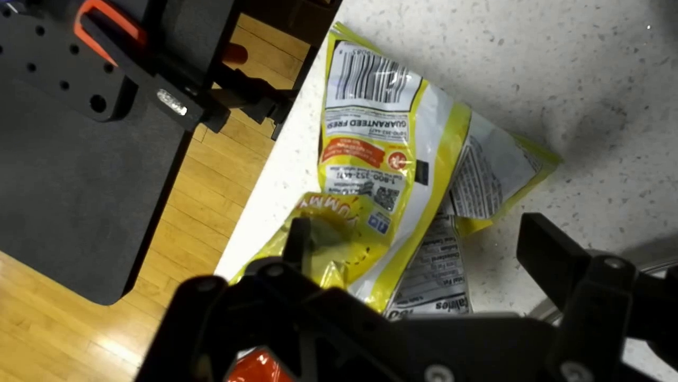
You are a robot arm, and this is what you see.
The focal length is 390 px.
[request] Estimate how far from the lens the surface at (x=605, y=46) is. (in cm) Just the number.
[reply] 18.2
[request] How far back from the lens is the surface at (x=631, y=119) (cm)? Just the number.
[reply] 18.8
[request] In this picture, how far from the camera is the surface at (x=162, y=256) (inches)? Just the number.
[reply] 50.9
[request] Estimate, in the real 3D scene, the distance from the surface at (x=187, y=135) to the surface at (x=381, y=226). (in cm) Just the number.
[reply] 17.7
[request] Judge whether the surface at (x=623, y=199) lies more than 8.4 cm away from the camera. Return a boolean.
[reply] True
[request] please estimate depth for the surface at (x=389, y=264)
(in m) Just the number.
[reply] 0.156
